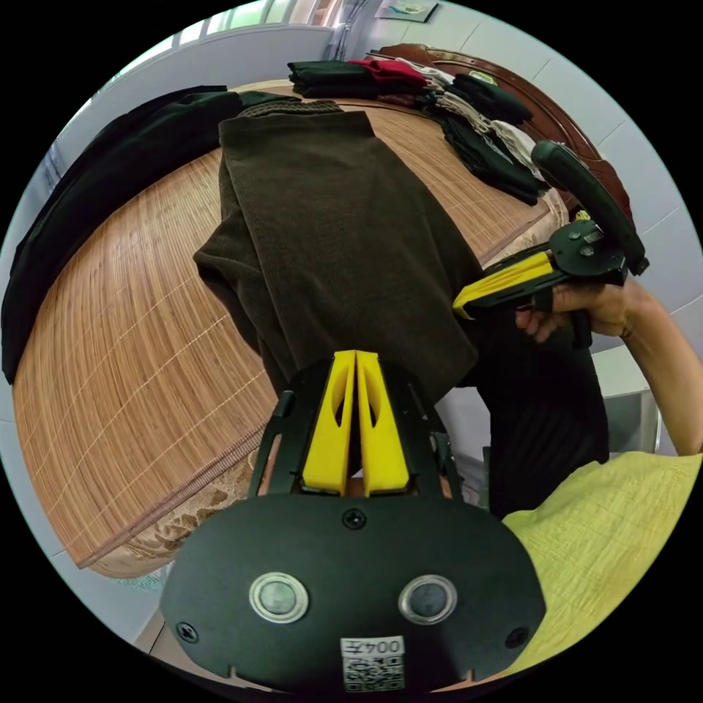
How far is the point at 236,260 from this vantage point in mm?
158

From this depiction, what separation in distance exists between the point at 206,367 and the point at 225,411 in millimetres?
46

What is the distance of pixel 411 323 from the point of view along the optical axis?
19.3 cm

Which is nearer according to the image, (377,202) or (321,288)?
(321,288)

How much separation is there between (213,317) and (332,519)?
0.686ft

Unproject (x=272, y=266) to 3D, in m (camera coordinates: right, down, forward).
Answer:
(-0.067, -0.078, 0.156)

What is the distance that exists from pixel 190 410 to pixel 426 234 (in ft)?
1.056

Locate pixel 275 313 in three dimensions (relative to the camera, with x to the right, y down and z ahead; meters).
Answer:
(-0.062, -0.036, 0.157)

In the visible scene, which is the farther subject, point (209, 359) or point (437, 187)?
point (437, 187)

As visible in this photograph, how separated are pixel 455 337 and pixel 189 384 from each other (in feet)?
0.899

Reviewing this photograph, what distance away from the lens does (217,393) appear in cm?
16.6

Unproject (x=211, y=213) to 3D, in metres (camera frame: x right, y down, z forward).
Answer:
(-0.196, -0.200, 0.202)

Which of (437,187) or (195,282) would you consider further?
(437,187)

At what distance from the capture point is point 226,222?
17.1 centimetres

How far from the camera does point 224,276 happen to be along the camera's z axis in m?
0.157

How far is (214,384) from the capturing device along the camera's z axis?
167mm

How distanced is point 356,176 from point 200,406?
329 millimetres

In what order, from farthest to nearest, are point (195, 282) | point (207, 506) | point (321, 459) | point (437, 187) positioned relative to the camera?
point (437, 187)
point (195, 282)
point (207, 506)
point (321, 459)

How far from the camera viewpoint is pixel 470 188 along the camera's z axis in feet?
1.170

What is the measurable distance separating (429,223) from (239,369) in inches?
11.01

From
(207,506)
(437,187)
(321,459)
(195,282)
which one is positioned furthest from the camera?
(437,187)

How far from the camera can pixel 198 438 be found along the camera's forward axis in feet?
0.500

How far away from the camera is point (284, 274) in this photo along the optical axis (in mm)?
158
